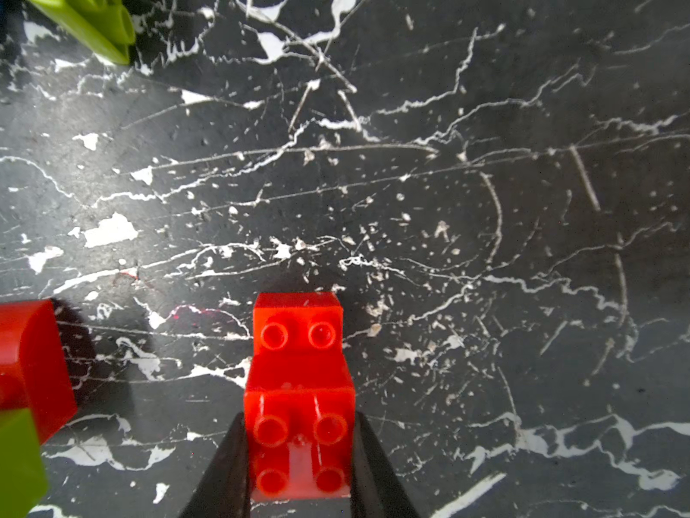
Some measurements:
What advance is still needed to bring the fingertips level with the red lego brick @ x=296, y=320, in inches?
About 0.6 inches
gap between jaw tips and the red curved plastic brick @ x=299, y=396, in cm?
About 2.3 centimeters
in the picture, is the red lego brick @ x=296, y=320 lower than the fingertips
No
